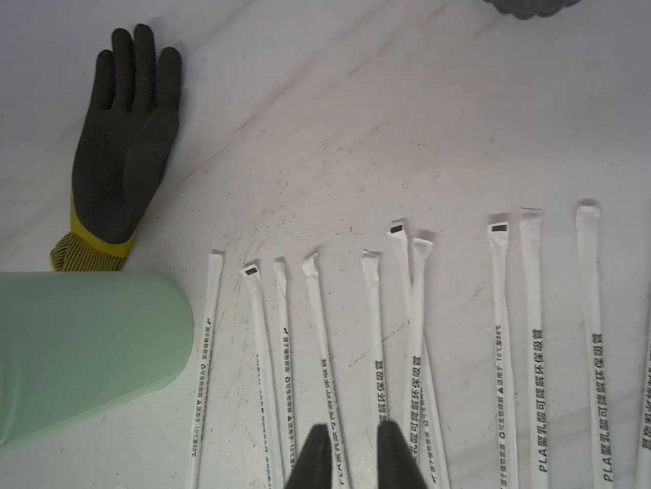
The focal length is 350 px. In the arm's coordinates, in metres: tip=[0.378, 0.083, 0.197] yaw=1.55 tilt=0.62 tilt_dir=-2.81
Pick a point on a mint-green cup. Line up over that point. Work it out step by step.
Mint-green cup: at (67, 343)
Spot straight below the gripper: (407, 345)
Offset right in the image ~ -0.195 m
Offset up in the image ~ 0.007 m
Image right, in the arm's axes = (cos(yaw), sin(yaw)) = (cos(1.55), sin(1.55)) = (0.021, 1.000)
Image up, in the arm's axes = (-sin(yaw), cos(yaw)) = (-1.000, 0.021)
Move = offset right * image right + offset up * image up = -0.195 * (0.021, 1.000) + 0.007 * (-1.000, 0.021) = (-0.011, -0.195) m
Target = tip + move = (0.378, 0.083) + (-0.011, -0.195) = (0.367, -0.112) m
Distance to move = sqrt((-0.011)**2 + (-0.195)**2) = 0.195 m
Lined up before moving (within 0.02 m)? 0.195 >= 0.02, so no
